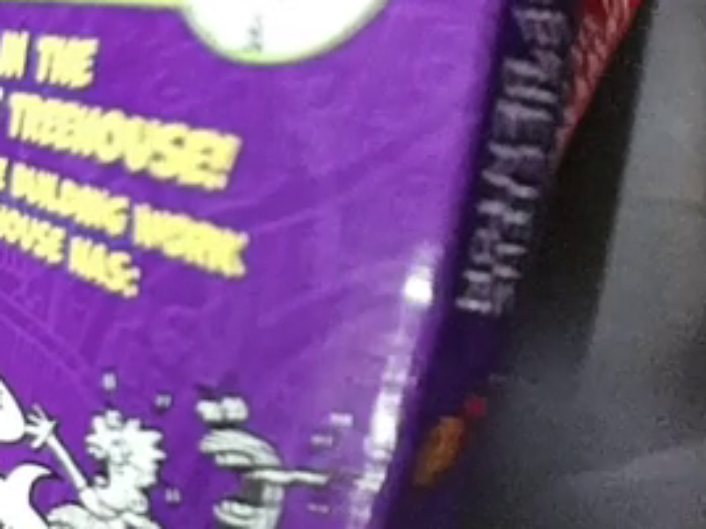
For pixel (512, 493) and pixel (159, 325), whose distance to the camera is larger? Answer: My answer is pixel (512, 493).
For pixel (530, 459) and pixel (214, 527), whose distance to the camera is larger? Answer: My answer is pixel (530, 459).
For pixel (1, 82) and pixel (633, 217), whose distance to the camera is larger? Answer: My answer is pixel (633, 217).
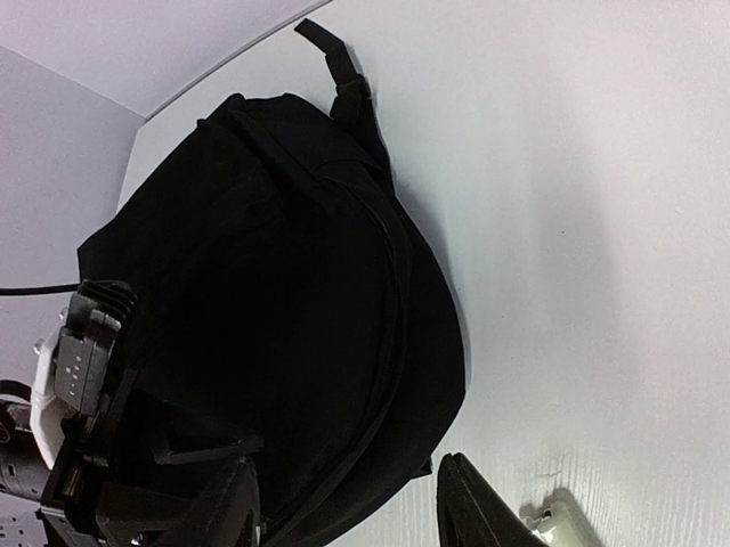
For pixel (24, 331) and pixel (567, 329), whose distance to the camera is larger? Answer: My answer is pixel (24, 331).
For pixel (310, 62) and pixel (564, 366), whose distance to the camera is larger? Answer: My answer is pixel (310, 62).
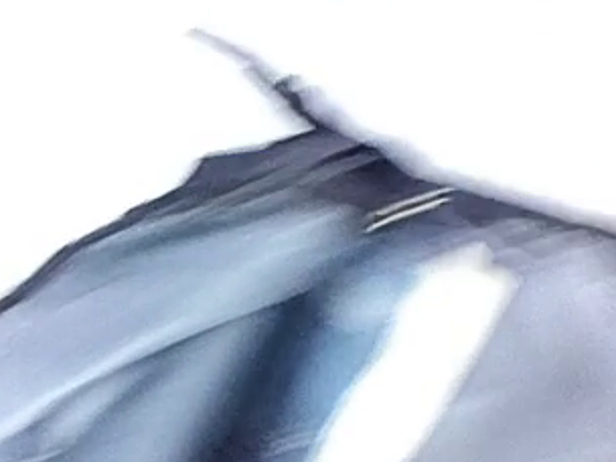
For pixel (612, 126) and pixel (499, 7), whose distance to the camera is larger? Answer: My answer is pixel (499, 7).
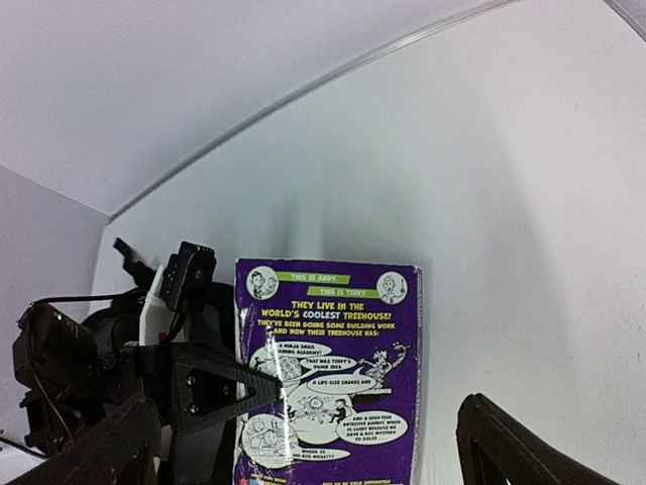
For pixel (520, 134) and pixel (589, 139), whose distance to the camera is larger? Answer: My answer is pixel (520, 134).
